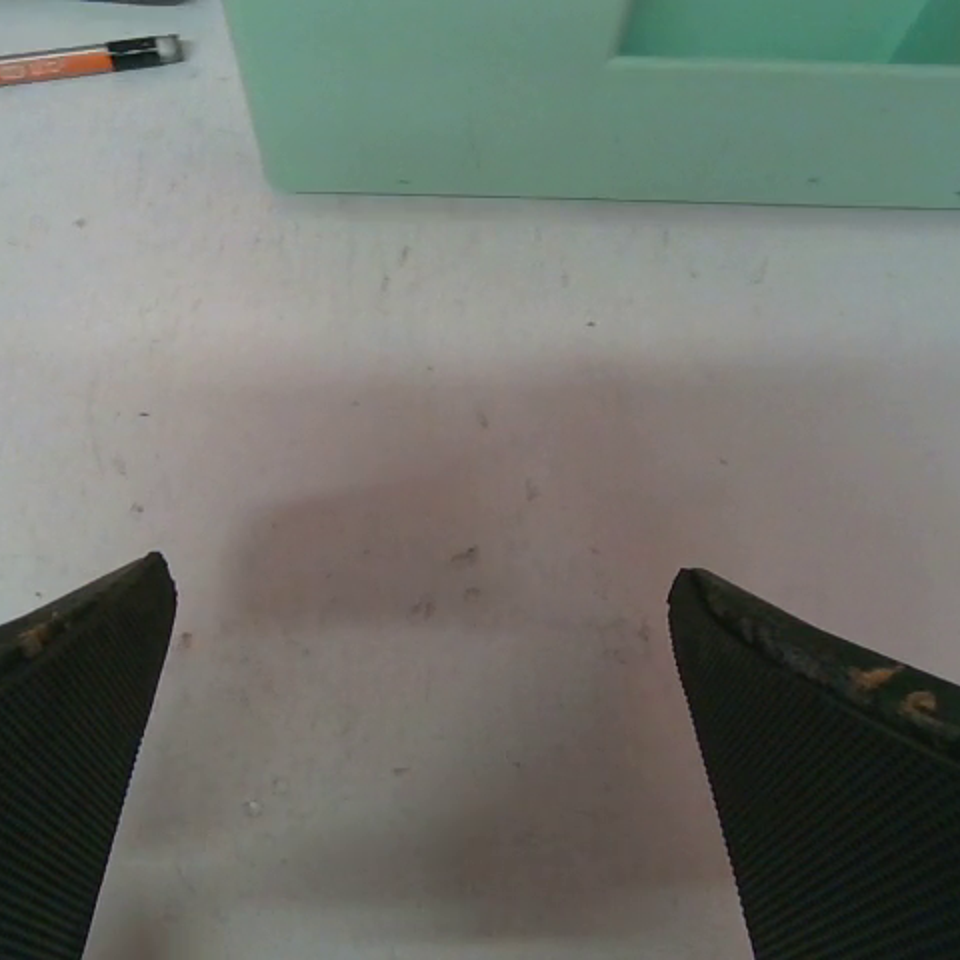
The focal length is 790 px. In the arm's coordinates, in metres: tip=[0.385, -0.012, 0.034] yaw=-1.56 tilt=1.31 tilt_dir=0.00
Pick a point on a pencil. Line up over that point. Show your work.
Pencil: pixel (149, 51)
Where the gripper would land: (419, 615)
Gap right in the picture: about -0.081 m
Gap up in the picture: about 0.163 m
Picture right, in the arm's axes = (cos(yaw), sin(yaw)) = (cos(-1.56), sin(-1.56)) = (0.011, -1.000)
Picture up, in the arm's axes = (-sin(yaw), cos(yaw)) = (1.000, 0.011)
Move = gap right * picture right + gap up * picture up = -0.081 * (0.011, -1.000) + 0.163 * (1.000, 0.011) = (0.162, 0.083) m
Goal = tip + move = (0.385, -0.012) + (0.162, 0.083) = (0.547, 0.071) m
Length of the move = sqrt(0.162^2 + 0.083^2) = 0.182 m
Lined up before the move (within 0.02 m)? 0.182 >= 0.02, so no
